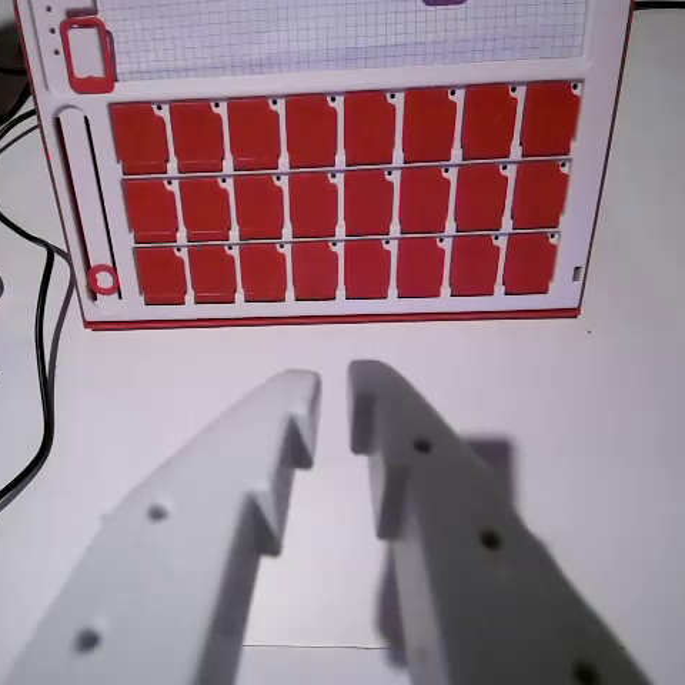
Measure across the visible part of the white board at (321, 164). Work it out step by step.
Actual span ≈ 30.7 cm
Opposite edges: (47, 164), (605, 164)
Span in the image = 605 − 47 = 558 px
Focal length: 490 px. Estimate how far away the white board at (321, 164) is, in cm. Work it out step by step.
Distance from the camera = focal length × actual span / span in the image = 490 × 30.7 / 558 = 27.0 cm
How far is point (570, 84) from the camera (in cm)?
25.5
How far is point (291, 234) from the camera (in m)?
0.291
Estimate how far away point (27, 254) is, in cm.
35.3
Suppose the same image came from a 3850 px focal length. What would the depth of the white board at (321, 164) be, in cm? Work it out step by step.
Distance from the camera = focal length × actual span / span in the image = 3850 × 30.7 / 558 = 211.8 cm
